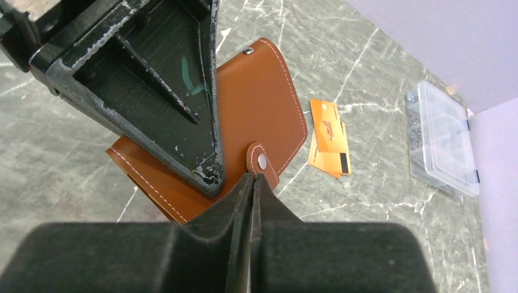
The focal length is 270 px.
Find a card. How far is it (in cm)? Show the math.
Position in the image: (331, 140)
Opposite edges: (324, 101), (333, 152)
Span in pixels = √((333 - 324)² + (152 - 101)²) = 52 px
Actual span ≈ 8.4 cm
Distance from the camera = focal length · actual span / span in pixels = 270 · 8.4 / 52 = 43.6 cm
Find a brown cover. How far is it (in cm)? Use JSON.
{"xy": [261, 117], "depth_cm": 15.2}
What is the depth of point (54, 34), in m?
0.08
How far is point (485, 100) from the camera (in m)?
0.67
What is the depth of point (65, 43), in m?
0.08
